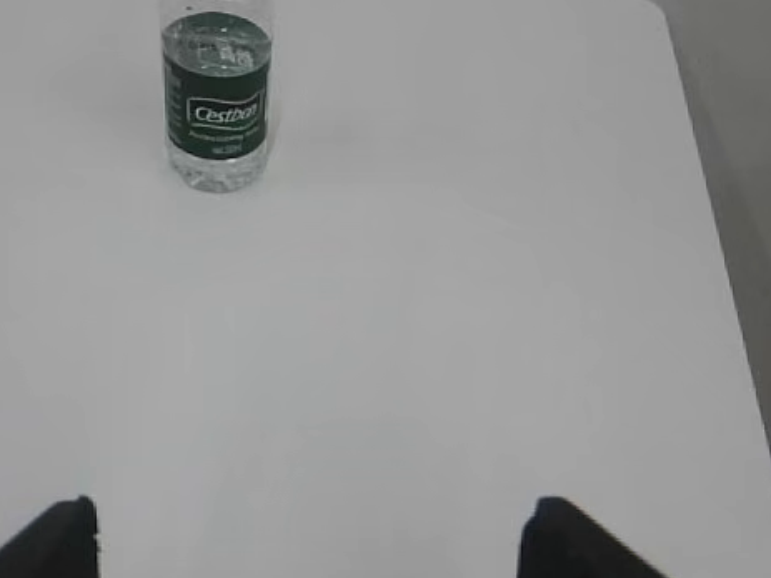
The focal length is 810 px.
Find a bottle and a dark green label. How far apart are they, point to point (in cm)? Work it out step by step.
Bottle: pixel (215, 27), depth ≈ 40.9 cm
Dark green label: pixel (215, 115), depth ≈ 44.1 cm
Gap in the image plane ≈ 3.5 cm
Depth gap = 44.1 − 40.9 = 3.2 cm
Straight-line distance = √(gap in the image plane² + depth gap²) = √(3.5² + 3.2²) = 4.7 cm
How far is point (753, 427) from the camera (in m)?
0.423
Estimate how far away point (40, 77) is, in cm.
53.7
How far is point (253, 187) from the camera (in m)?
0.496
